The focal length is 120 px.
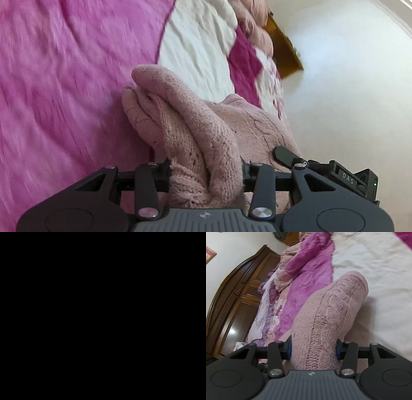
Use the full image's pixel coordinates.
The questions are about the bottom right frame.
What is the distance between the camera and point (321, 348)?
4.05 inches

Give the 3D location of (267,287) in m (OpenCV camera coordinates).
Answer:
(-0.360, -0.243, 1.004)

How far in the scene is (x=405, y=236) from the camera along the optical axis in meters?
0.20

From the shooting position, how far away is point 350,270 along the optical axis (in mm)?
368

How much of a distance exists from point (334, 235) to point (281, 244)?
83.30 inches

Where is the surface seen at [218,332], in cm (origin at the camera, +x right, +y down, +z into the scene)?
(-92.4, 18.9, 98.9)

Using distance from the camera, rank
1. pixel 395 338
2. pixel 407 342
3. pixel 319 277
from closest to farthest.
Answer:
pixel 407 342, pixel 395 338, pixel 319 277

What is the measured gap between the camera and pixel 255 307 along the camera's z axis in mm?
1274

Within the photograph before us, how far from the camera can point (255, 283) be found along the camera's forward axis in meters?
1.44

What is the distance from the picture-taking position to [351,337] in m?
0.25

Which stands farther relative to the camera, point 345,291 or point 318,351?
point 345,291

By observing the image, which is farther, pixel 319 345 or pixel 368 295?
pixel 368 295

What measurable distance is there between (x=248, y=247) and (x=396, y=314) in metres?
2.24

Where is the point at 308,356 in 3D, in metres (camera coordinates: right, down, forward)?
(-0.001, 0.034, 0.099)

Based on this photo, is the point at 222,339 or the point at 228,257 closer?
the point at 222,339

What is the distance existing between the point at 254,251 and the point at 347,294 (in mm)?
2161

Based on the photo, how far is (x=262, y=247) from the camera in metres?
1.80

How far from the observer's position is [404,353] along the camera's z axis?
0.14m

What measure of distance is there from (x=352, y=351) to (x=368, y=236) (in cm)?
44.4

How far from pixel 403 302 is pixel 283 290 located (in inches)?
34.00

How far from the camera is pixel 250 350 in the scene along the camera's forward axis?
7.8 cm

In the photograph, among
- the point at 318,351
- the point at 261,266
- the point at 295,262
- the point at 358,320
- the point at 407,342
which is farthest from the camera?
the point at 261,266

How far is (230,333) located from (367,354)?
130.5 centimetres
